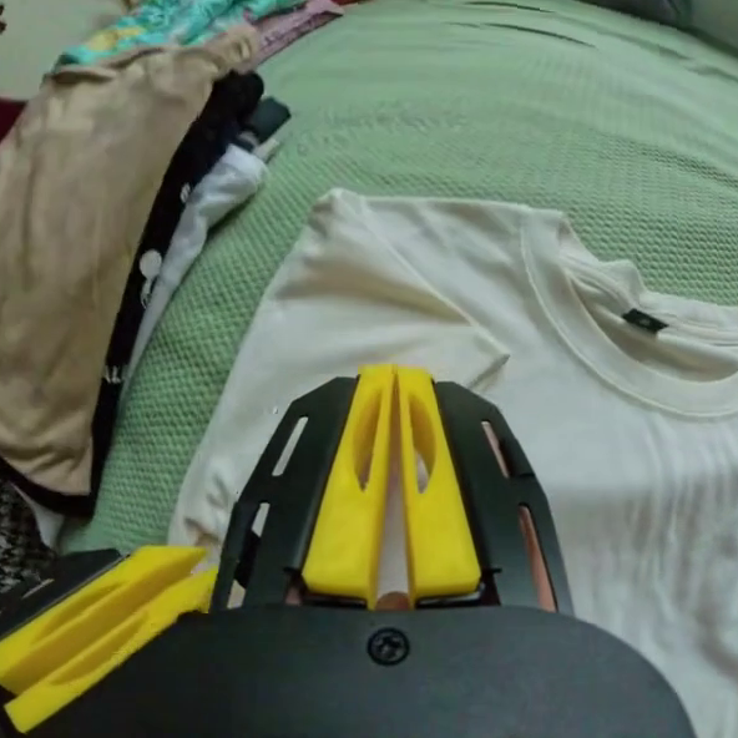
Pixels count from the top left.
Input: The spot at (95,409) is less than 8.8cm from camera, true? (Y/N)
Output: N.
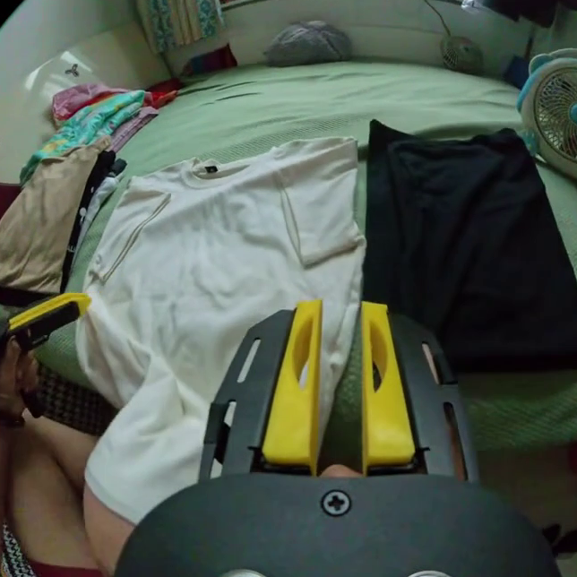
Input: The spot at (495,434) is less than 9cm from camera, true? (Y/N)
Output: N.
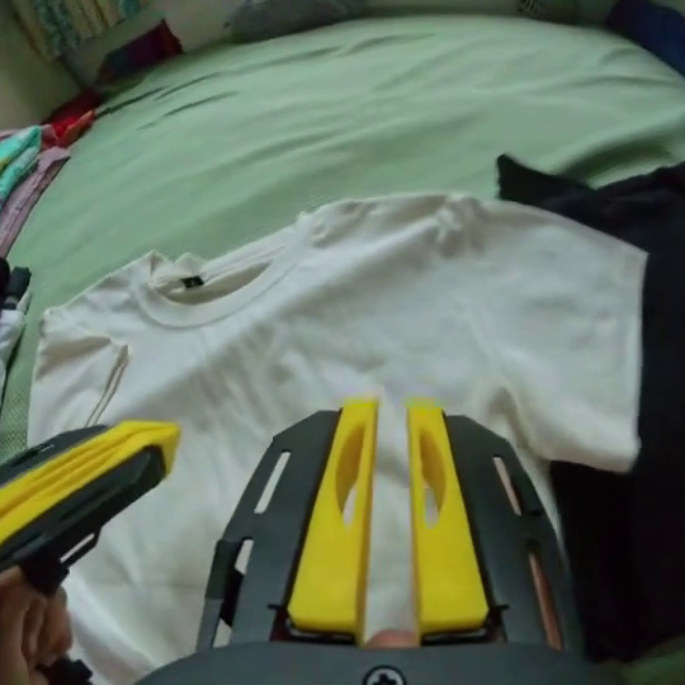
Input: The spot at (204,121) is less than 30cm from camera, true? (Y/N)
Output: N.
